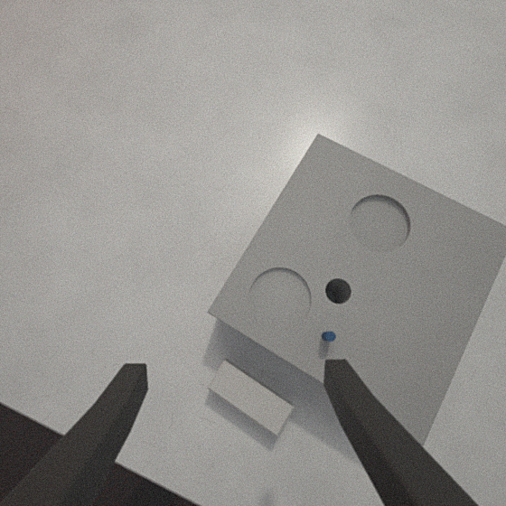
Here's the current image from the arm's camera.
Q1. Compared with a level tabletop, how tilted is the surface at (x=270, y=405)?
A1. 0 deg

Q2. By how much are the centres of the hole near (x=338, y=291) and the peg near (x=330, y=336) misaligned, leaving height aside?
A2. 31 mm

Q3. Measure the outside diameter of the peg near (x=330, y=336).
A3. 6 mm

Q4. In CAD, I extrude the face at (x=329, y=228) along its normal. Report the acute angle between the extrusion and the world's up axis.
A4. 0 deg

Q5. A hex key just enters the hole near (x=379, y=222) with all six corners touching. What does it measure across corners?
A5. 43 mm

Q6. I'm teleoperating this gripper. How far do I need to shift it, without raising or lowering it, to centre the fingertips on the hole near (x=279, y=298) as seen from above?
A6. 46 mm

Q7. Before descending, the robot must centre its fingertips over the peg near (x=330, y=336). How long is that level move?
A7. 54 mm

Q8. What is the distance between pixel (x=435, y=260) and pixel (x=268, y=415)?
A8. 157 mm

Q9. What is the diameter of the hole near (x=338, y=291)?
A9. 17 mm

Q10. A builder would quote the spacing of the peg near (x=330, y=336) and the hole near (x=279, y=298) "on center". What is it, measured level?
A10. 39 mm

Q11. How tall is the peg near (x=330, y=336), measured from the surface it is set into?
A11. 16 mm

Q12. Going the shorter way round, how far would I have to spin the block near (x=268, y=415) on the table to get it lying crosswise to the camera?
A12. 32 deg

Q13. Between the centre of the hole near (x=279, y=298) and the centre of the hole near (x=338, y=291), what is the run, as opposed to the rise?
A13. 40 mm

